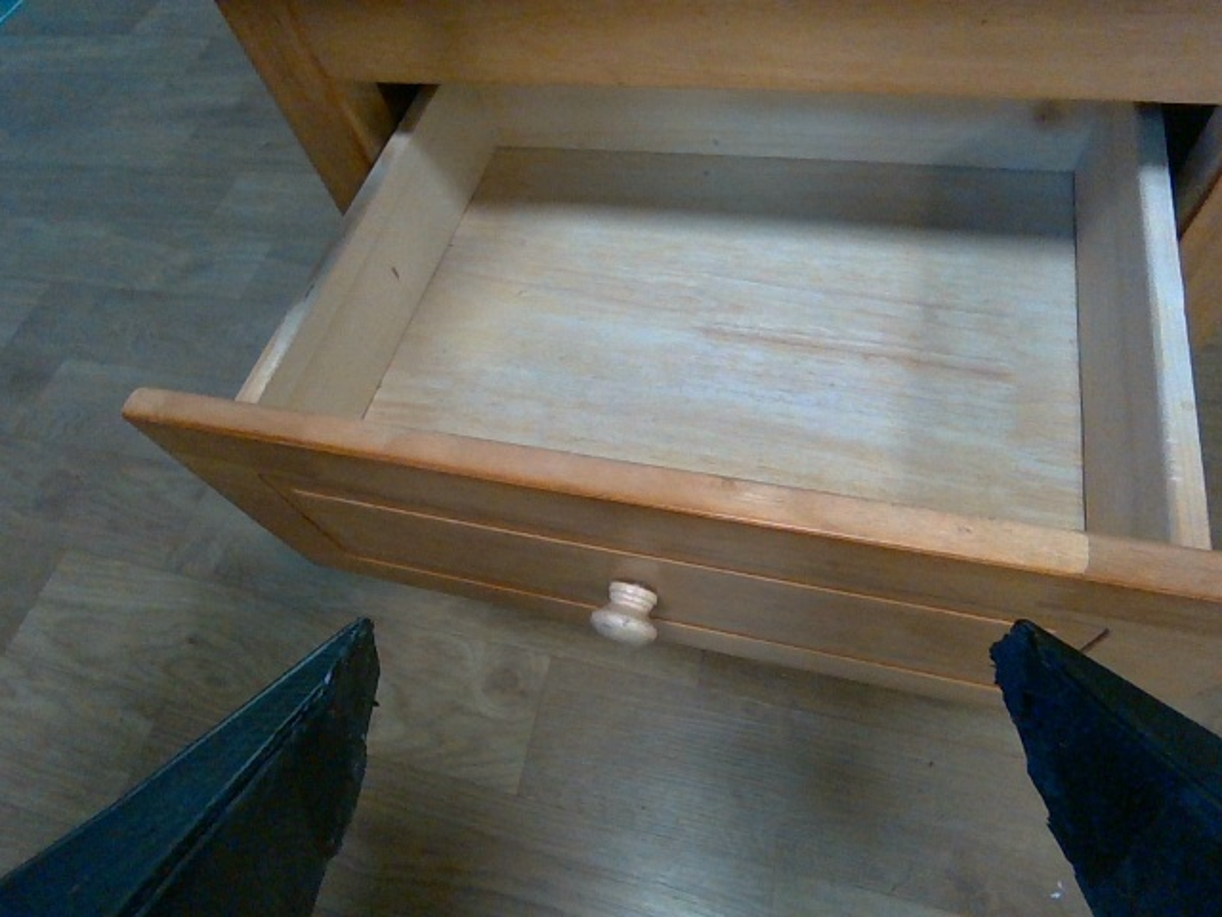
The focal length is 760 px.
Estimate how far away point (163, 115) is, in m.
1.150
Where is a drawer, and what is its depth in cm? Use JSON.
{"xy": [726, 365], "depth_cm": 36.8}
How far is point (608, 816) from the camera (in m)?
0.554
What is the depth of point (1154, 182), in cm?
29.7
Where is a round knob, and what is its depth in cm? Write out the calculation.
Location: (625, 612)
Opposite edges: (623, 581), (623, 642)
Apparent span = 642 - 581 = 61 px
True span: about 2.2 cm
Depth = focal length * true span / apparent span = 760 * 2.2 / 61 = 27.4 cm
